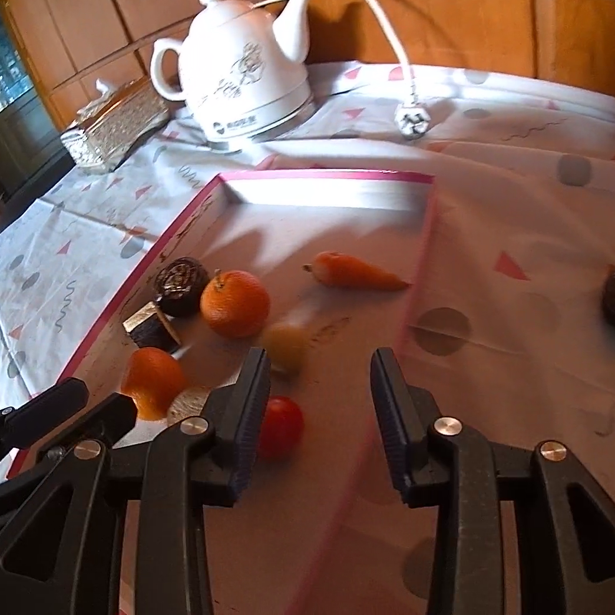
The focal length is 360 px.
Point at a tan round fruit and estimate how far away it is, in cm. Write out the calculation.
Position in the image: (283, 342)
Edges: (280, 372), (286, 324)
Apparent size = sqrt((286 - 280)^2 + (372 - 324)^2) = 48 px
Physical size ≈ 2.5 cm
Depth = focal length * physical size / apparent size = 360 * 2.5 / 48 = 18.8 cm
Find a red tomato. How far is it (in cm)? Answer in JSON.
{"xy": [283, 425], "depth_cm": 14.7}
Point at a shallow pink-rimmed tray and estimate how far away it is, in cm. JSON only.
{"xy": [263, 222], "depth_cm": 28.7}
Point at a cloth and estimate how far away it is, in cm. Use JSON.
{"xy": [558, 185], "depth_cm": 23.8}
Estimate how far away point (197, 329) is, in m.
0.23
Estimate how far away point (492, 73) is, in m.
0.33
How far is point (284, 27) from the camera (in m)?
0.34
